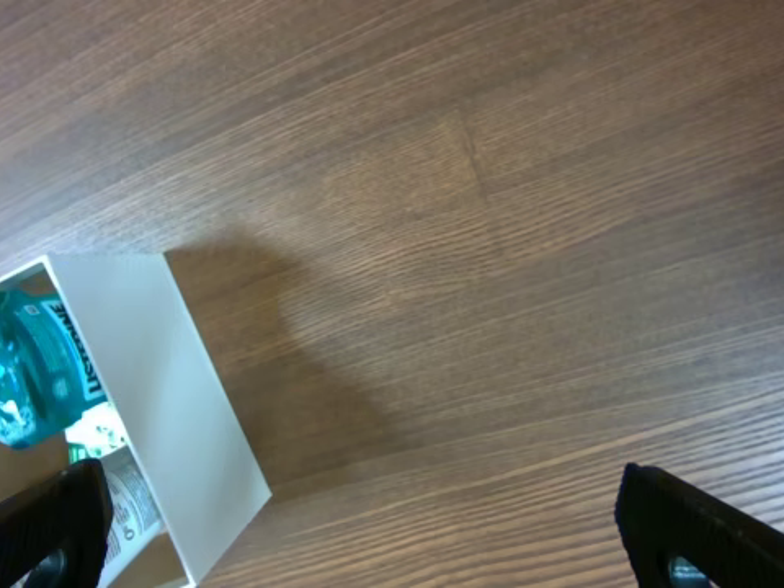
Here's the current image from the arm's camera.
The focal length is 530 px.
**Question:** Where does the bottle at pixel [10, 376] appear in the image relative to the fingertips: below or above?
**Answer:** above

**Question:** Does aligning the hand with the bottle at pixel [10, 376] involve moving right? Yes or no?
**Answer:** no

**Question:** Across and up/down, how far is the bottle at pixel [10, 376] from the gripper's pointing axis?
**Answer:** left: 16.5 centimeters / down: 6.1 centimeters

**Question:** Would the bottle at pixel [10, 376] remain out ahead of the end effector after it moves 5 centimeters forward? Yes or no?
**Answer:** yes

